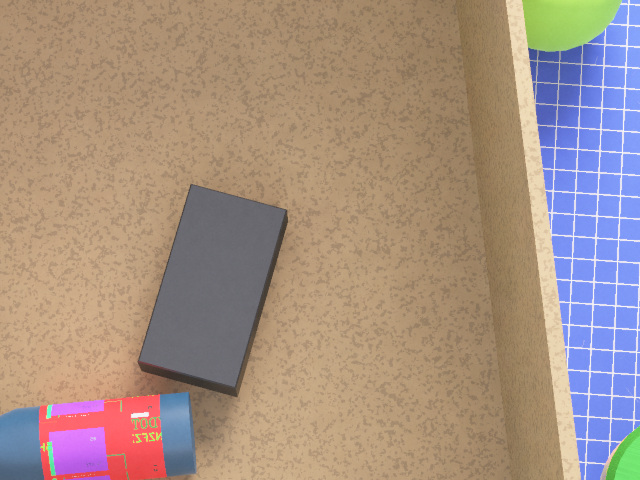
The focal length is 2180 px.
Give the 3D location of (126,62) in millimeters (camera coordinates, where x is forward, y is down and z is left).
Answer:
(1205, -98, 107)

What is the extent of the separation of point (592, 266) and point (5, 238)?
319 mm

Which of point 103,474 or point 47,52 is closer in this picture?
point 103,474

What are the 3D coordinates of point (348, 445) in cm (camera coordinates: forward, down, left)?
(115.8, 10.9, -1.5)

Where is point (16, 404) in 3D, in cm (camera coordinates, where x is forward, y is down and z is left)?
(116.2, 8.8, 16.2)

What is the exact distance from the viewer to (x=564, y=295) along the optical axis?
118.1cm

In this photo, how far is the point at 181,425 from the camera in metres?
1.12

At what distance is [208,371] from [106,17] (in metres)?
0.21

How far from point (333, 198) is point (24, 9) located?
0.20m

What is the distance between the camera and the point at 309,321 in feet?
3.85

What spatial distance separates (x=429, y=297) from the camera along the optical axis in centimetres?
117.6

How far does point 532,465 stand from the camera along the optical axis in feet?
3.45

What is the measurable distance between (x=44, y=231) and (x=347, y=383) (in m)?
0.18

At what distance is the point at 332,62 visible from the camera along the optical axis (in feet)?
3.96

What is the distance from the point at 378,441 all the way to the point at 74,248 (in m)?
0.20

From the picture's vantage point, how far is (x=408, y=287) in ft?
3.86

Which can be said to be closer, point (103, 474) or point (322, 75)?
point (103, 474)

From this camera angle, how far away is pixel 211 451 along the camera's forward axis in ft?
3.80

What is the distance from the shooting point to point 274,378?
1.17m

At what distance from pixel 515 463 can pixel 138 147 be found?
26.9 centimetres
